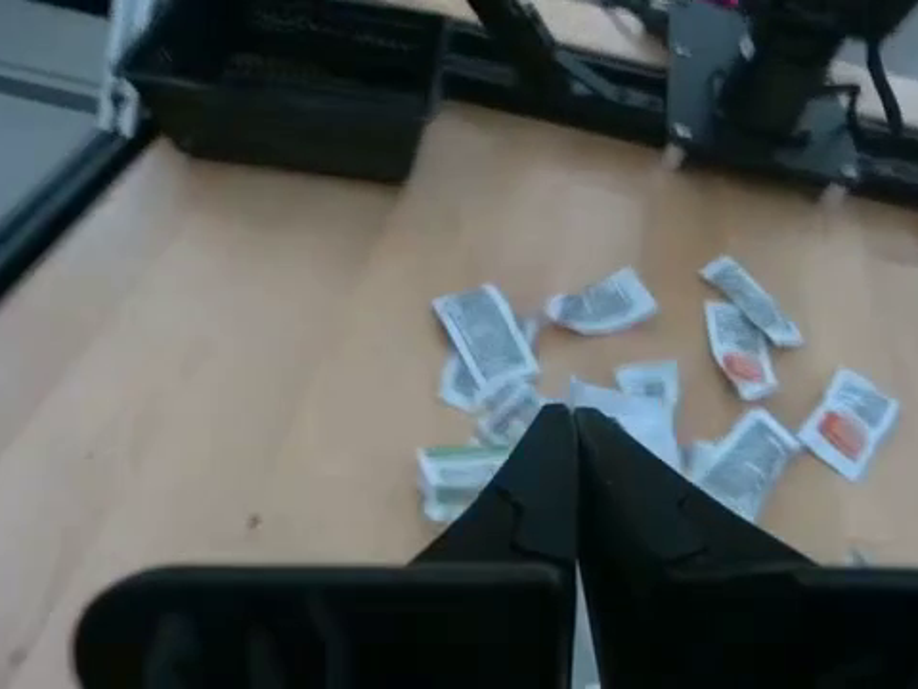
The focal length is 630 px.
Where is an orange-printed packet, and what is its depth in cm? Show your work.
Pixel: (846, 429)
Edges: (819, 404), (880, 443)
Size in pixels = sqrt((880 - 819)^2 + (443 - 404)^2) = 72 px
Real size ≈ 3.2 cm
Distance = focal length * real size / size in pixels = 630 * 3.2 / 72 = 28.0 cm
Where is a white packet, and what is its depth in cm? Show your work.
Pixel: (727, 276)
Edges: (712, 261), (801, 345)
Size in pixels = sqrt((801 - 712)^2 + (345 - 261)^2) = 122 px
Real size ≈ 6.6 cm
Distance = focal length * real size / size in pixels = 630 * 6.6 / 122 = 34.1 cm
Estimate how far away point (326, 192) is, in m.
0.35
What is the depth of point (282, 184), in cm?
34.5
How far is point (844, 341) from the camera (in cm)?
32.7
